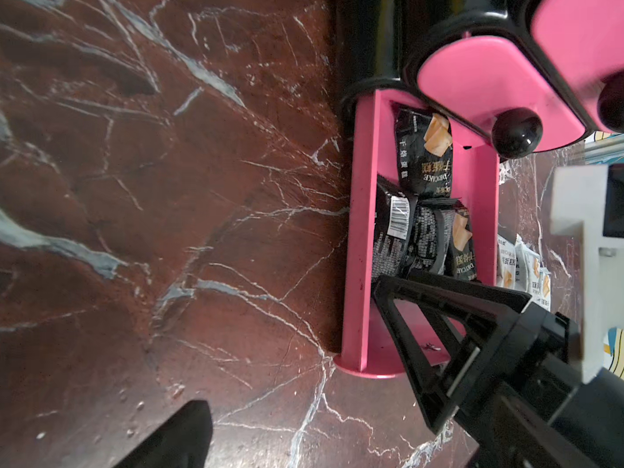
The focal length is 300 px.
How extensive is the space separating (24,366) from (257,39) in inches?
7.40

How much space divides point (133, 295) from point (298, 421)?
11.7 cm

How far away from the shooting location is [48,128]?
0.138m

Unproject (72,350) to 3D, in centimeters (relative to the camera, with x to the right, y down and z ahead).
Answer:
(-9.6, 4.5, 13.5)

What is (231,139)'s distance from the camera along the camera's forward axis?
17.8 centimetres

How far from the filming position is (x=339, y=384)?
20.5cm

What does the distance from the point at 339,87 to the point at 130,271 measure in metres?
0.154

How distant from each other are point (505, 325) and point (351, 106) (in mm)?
155

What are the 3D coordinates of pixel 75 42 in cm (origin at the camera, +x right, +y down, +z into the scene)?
(-10.0, -7.7, 14.5)

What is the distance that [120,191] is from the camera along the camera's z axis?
0.487 feet

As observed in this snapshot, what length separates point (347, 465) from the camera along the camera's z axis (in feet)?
0.664

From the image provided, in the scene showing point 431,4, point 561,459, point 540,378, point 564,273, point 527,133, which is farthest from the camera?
point 564,273

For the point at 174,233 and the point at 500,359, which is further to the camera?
the point at 174,233

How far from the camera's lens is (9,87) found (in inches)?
5.23

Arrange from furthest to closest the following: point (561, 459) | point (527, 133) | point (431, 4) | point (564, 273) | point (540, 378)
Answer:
1. point (564, 273)
2. point (527, 133)
3. point (431, 4)
4. point (540, 378)
5. point (561, 459)

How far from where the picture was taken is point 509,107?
0.178 meters

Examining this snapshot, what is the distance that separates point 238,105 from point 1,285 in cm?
12.7

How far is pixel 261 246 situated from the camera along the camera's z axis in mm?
182

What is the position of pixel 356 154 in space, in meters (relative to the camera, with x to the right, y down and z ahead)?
(0.031, -0.049, 0.197)

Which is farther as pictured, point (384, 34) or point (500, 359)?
point (384, 34)

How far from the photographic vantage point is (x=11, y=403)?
0.125m

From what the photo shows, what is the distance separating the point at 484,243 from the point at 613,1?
202 mm

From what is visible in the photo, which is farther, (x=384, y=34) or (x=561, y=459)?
(x=384, y=34)
